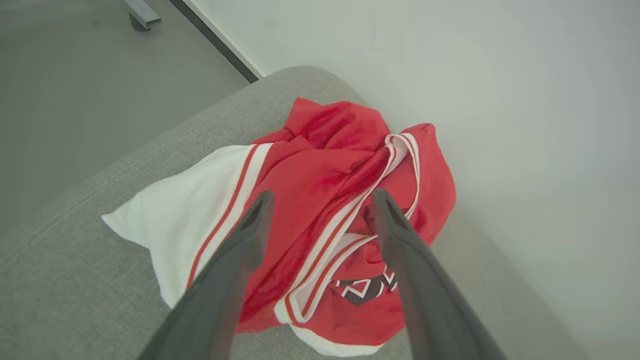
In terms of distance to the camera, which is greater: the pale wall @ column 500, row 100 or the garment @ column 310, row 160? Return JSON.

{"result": "pale wall"}

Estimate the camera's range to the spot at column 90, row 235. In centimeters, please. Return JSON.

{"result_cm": 18.8}

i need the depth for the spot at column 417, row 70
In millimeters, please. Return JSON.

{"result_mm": 435}

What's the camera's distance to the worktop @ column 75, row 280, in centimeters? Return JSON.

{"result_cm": 17.1}

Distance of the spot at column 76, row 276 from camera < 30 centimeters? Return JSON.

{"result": true}

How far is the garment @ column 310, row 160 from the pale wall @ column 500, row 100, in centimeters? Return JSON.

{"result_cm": 40.4}

